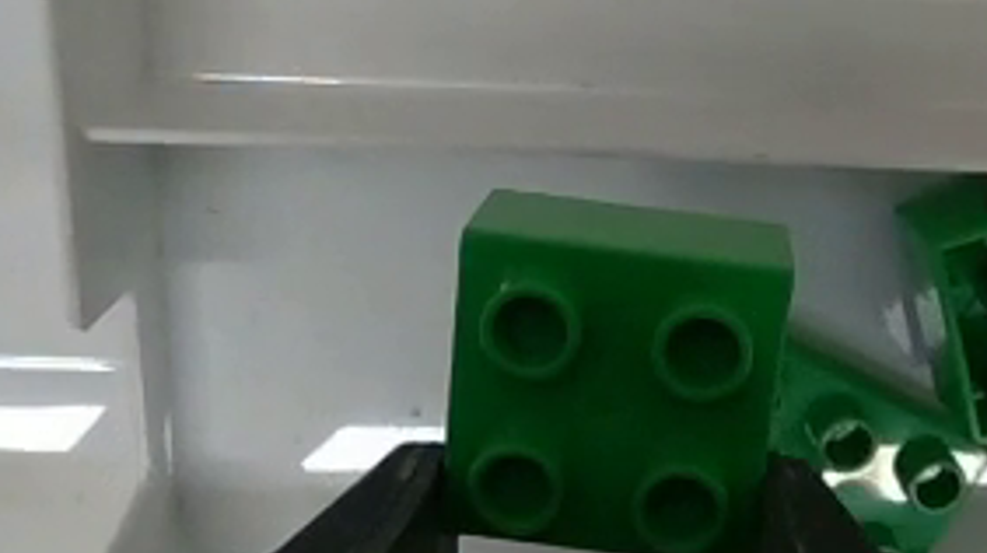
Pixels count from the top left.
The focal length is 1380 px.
Q: the green lego near [621, 334] broader than 2 inches
A: no
Q: What's the range from the camera to the small green brick near [894, 456]? Reply in plain English.
A: It's 8.3 inches away.
Q: What is the direct line distance between the green lego near [621, 334] and the small green brick near [894, 456]? Reply in plain English.
A: Straight line: 3.6 inches.
